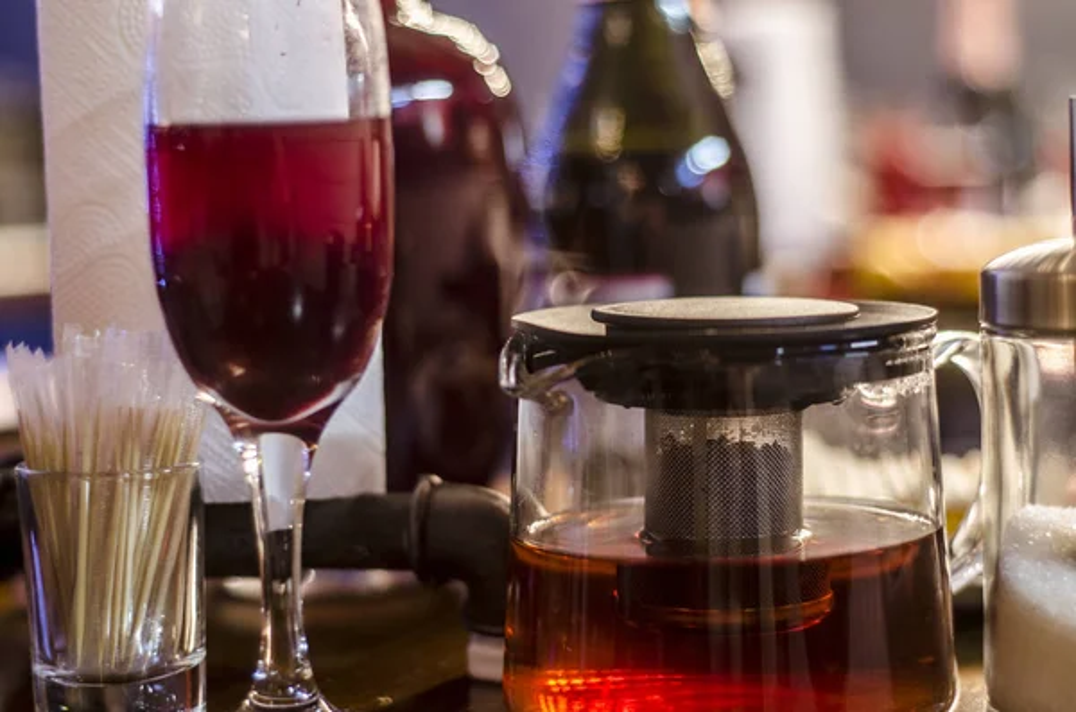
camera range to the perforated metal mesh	58.1 cm
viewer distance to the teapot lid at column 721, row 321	57.0 cm
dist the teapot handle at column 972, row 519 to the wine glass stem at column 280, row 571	19.5 cm
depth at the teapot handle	65.5 cm
